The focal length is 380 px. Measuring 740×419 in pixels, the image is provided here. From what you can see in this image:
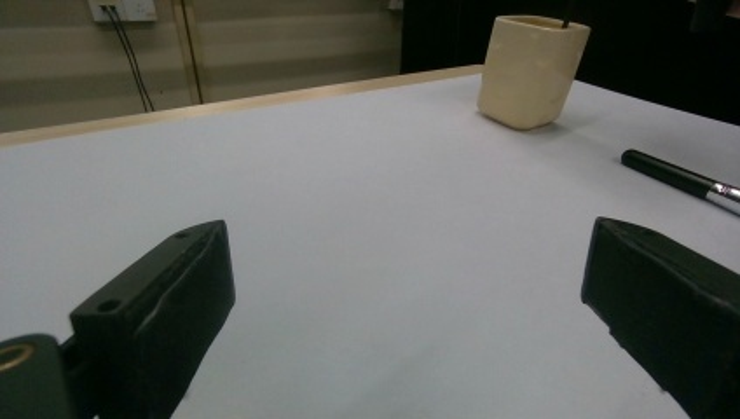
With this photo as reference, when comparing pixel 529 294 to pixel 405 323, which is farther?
pixel 529 294

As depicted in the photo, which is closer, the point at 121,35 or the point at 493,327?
the point at 493,327

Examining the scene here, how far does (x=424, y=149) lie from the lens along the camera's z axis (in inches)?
14.87

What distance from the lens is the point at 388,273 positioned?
9.15 inches

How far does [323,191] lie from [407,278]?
4.35 inches

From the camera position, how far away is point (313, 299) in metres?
0.211

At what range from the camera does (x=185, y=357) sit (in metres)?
0.071

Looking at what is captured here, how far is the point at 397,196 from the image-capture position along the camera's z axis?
30.4cm

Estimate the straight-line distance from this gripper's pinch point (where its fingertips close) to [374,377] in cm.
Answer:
9.4

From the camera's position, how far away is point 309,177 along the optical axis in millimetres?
319

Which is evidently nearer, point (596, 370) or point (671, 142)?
point (596, 370)

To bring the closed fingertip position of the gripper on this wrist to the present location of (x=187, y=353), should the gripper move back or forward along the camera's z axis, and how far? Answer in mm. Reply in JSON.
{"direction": "back", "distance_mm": 42}

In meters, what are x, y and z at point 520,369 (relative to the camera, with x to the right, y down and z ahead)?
(0.073, 0.078, 0.184)

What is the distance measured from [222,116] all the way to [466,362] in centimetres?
35.6

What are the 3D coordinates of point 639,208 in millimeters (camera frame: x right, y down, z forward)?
(225, -1, 315)

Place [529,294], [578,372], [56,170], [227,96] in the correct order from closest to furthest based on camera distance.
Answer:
1. [578,372]
2. [529,294]
3. [56,170]
4. [227,96]

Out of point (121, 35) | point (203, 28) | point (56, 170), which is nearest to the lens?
point (56, 170)

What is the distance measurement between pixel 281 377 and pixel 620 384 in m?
0.161

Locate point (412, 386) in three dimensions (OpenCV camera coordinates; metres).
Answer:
(0.019, 0.081, 0.173)

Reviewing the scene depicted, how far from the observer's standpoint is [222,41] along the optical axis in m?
1.389

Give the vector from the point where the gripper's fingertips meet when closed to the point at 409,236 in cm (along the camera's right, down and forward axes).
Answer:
(1.7, 1.1, 15.0)

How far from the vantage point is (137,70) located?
1254 millimetres

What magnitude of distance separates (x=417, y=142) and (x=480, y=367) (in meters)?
0.255

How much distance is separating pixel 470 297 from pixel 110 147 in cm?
33.1

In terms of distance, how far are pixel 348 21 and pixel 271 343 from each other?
5.495ft

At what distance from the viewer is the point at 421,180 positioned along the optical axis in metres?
0.328

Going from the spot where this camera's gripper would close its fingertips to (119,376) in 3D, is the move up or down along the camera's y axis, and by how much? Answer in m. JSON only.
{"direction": "down", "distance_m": 0.018}
